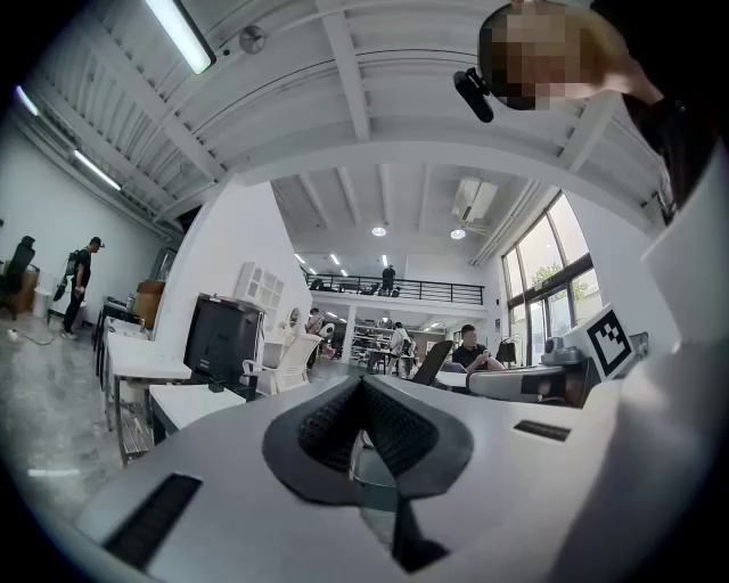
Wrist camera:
Input: What distance is the point at (218, 203) from the camera at? (in centimeters) A rough figure will do. Don't use digits.
Output: one hundred thirty-four centimetres
Input: Does the point at (357, 203) fall at a range of less than 1000 centimetres from the camera?
Output: yep
Input: Find the distance between the point at (486, 321) and the camera. (in centimeters) A rough figure will do. Don't use digits.
Output: five hundred fifty-seven centimetres
Input: Please report the distance between the lens and the point at (490, 204). (in centimeters) A rough figure will do. Don't use digits.
Output: four hundred fifty-nine centimetres
